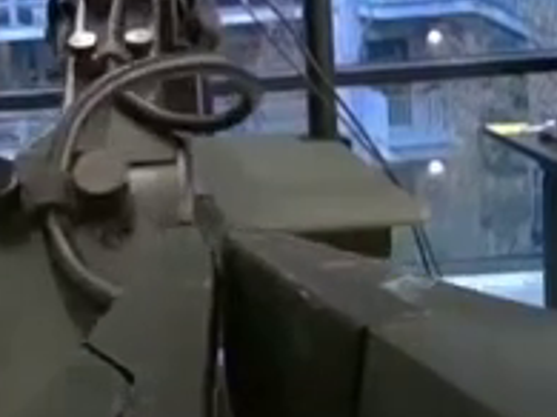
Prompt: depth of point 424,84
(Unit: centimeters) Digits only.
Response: 364

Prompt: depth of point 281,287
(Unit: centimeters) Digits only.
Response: 8

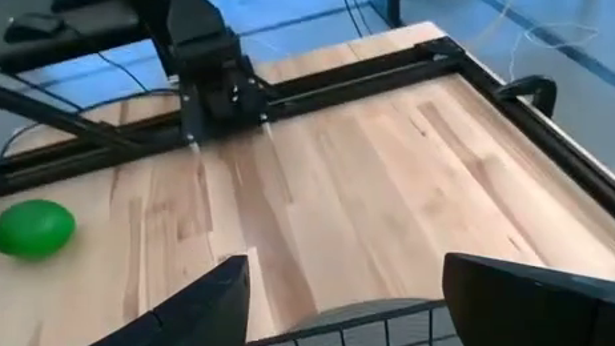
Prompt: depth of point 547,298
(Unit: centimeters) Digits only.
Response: 7

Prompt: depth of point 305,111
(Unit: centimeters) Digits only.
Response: 65

